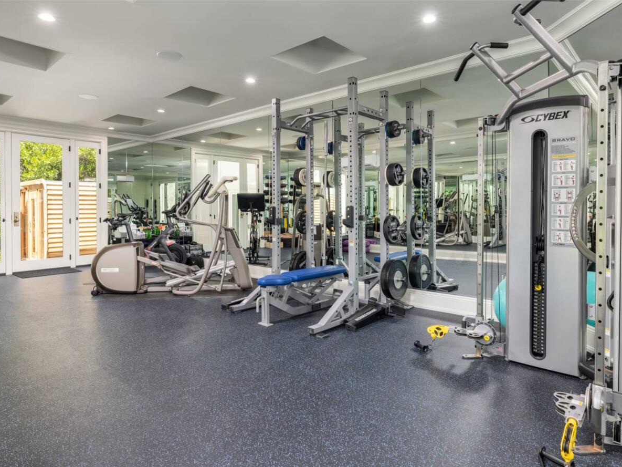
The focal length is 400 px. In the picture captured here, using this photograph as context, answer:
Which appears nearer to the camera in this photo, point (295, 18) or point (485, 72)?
point (295, 18)

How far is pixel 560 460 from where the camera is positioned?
5.61ft

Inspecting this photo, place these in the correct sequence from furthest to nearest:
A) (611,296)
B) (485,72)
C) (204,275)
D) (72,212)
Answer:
(72,212), (204,275), (485,72), (611,296)

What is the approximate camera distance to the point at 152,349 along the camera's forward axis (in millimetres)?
3128

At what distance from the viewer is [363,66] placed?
175 inches

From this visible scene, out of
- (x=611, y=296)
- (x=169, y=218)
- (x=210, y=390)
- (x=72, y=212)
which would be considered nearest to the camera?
(x=611, y=296)

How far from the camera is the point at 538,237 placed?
273 centimetres

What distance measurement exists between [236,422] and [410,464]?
856 millimetres

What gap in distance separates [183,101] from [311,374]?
4625 mm

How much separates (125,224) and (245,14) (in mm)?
3975

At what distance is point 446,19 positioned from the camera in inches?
133

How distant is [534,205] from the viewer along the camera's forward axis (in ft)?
8.96

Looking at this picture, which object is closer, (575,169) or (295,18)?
(575,169)

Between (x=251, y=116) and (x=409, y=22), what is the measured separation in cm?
353

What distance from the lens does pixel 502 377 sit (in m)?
2.62

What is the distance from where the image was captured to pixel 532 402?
7.56ft

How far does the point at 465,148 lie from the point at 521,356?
257 centimetres

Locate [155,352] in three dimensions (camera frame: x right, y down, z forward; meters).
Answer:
(-1.20, 0.91, 3.06)

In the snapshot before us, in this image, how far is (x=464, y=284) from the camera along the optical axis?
4471 mm

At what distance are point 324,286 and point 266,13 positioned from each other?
8.87ft

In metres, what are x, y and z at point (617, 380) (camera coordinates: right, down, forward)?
(1.35, 0.65, 1.83)

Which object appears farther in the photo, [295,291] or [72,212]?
[72,212]

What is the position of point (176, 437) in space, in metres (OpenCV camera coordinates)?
(-0.64, 0.97, 1.89)
